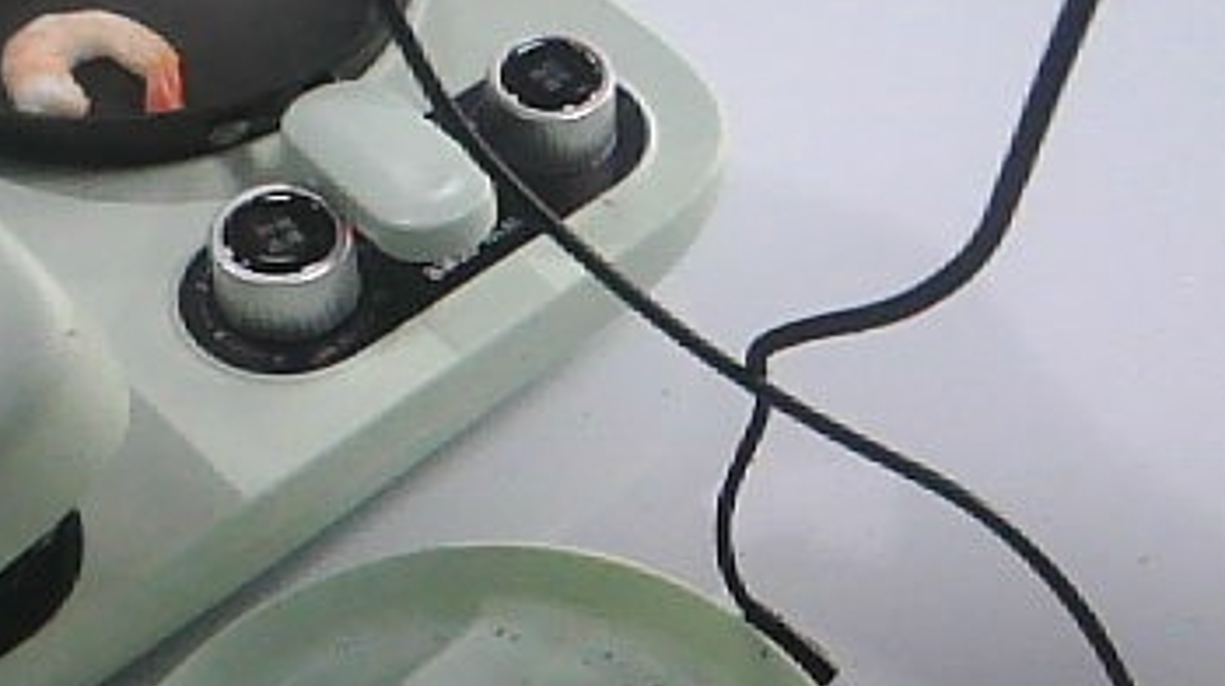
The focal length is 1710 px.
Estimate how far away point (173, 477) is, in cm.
38.3
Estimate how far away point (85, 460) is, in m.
0.33
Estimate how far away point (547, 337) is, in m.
0.43
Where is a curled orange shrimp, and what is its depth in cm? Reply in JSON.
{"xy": [43, 47], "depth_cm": 46.2}
